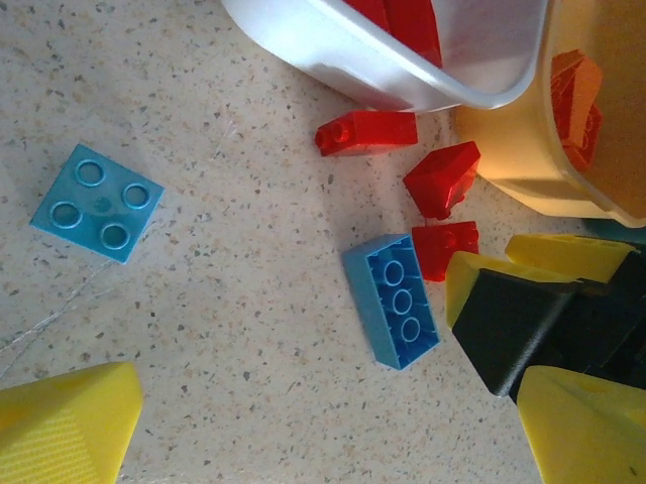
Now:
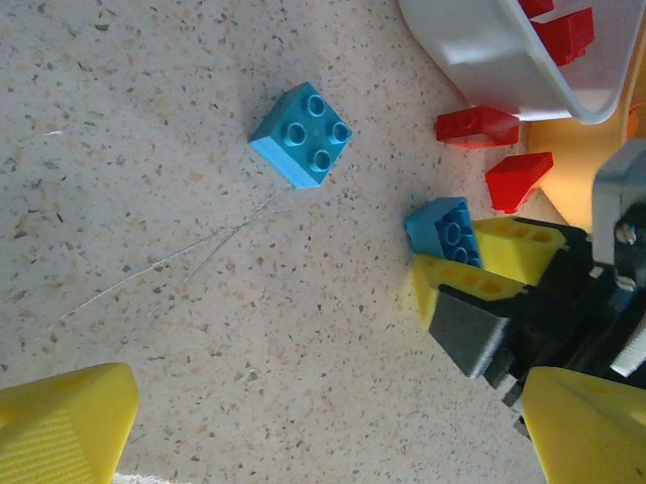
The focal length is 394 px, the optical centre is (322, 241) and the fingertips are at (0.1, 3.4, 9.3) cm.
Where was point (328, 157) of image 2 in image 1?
[122, 230]
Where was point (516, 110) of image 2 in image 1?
[408, 105]
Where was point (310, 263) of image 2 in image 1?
[160, 343]
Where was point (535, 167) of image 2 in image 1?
[457, 162]
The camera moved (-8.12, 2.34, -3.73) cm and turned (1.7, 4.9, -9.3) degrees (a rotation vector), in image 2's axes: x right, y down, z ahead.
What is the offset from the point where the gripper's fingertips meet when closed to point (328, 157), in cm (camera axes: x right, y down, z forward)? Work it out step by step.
In image 1: (122, 230)
Lens distortion: small
With the camera's turn undone = (122, 230) rotated by (-1.7, -4.9, 9.3) degrees = (82, 205)
Shift in x = 82 − 328 = -246 px
Pixels from centre = 82 − 322 = -240 px
Depth = (focal length × move right − pixels from centre × move ahead) / shift = (394 × (-8.12) − (-240) × (-3.73)) / (-246) = (-3199.28 − 895.2) / (-246) = -4094.48 / (-246) = 16.6 cm
Right of the camera = (x − centre x) × depth / focal length = (328 − 322) × 16.6 / 394 = 0.3 cm
Down from the camera = (y − centre y) × depth / focal length = (157 − 241) × 16.6 / 394 = -3.5 cm
Offset = (right, down, depth) − fingertips = (0.3, -3.5, 16.6) − (0.1, 3.4, 9.3) = (0.2, -6.9, 7.3) cm
If I closed now, would that point be between the fingertips? no
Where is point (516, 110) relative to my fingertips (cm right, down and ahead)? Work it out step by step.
In image 1: (408, 105)
Lens distortion: small
With the camera's turn undone = (408, 105) rotated by (-1.7, -4.9, 9.3) degrees = (392, 133)
Shift in x = 392 − 516 = -124 px
Pixels from centre = 392 − 322 = 70 px
Depth = (focal length × move right − pixels from centre × move ahead) / shift = (394 × (-8.12) − 70 × (-3.73)) / (-124) = (-3199.28 − (-261.1)) / (-124) = -2938.18 / (-124) = 23.7 cm
Right of the camera ≈ 11.8 cm
Down from the camera ≈ -8.0 cm
Offset = (right, down, depth) − fingertips = (11.8, -8.0, 23.7) − (0.1, 3.4, 9.3) = (11.7, -11.4, 14.4) cm
If I closed now, would that point be between the fingertips? no
